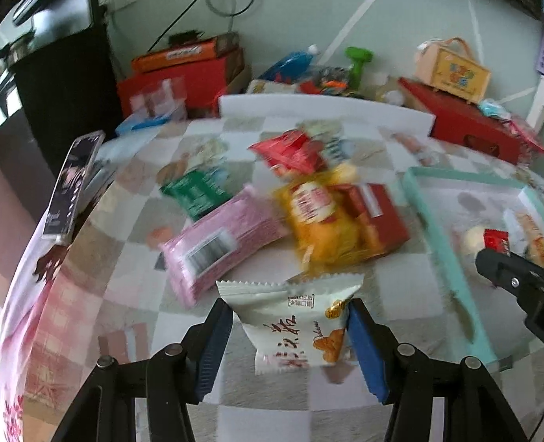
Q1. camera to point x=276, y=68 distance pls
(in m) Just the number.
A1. 0.550

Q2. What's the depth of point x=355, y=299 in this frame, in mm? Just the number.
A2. 106

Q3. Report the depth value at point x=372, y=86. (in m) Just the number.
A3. 0.600

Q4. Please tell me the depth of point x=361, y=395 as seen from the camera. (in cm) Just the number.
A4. 12.8

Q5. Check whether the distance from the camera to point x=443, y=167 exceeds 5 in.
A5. Yes.

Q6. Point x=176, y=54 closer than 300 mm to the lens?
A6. No.

